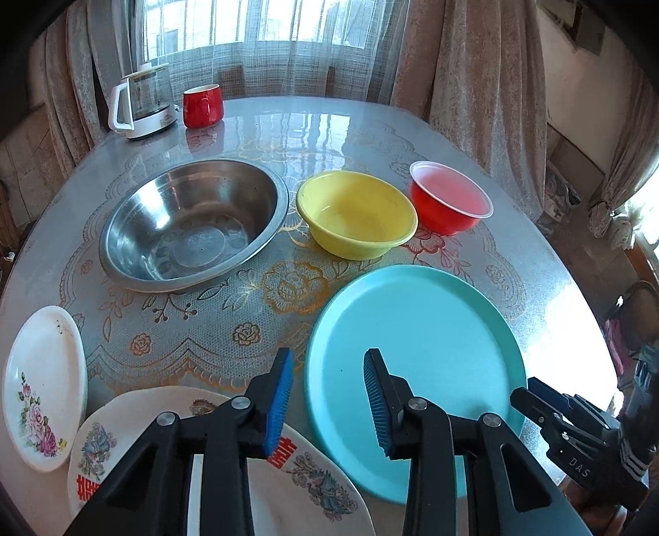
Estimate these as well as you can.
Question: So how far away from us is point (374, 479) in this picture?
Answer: Its depth is about 126 mm.

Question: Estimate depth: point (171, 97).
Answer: Depth: 375 mm.

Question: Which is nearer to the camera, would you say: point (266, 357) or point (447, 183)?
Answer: Point (266, 357) is closer to the camera.

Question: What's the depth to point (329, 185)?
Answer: Somewhere near 254 mm.

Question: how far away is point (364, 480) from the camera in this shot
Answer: Approximately 122 mm.

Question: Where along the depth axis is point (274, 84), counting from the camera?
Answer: 711 mm from the camera.

